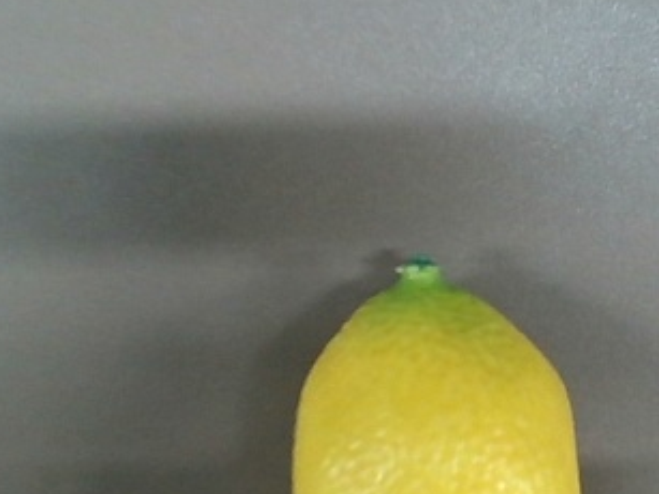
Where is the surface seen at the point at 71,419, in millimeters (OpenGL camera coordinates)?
(-64, -43, -214)

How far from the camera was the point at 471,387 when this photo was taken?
0.150 m

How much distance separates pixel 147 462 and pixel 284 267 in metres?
0.062

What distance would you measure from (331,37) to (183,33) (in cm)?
3.3

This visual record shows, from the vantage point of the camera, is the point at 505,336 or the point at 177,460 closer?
the point at 505,336

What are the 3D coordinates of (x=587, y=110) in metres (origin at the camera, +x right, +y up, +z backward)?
(0.058, 0.031, -0.185)

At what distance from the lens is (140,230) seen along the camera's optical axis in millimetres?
204

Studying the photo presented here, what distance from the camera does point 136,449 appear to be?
213 mm

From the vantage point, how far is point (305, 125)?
19.5 centimetres

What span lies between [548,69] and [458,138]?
2.5 centimetres

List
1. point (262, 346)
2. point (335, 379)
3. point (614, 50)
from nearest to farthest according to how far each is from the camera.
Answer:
point (335, 379), point (614, 50), point (262, 346)

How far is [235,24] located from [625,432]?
0.437 feet

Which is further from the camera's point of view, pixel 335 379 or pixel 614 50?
pixel 614 50

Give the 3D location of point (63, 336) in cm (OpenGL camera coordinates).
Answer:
(-6.4, -2.2, -21.0)

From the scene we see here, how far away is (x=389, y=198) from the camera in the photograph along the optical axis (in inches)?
7.66

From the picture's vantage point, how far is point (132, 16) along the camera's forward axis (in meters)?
0.196

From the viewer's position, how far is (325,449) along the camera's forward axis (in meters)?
0.155

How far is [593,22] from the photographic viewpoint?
0.597 feet

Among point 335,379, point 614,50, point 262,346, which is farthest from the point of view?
point 262,346

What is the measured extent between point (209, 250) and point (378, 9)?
6.8cm

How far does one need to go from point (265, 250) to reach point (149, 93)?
0.044 meters

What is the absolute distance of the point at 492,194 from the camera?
191 mm

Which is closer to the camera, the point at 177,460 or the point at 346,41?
the point at 346,41
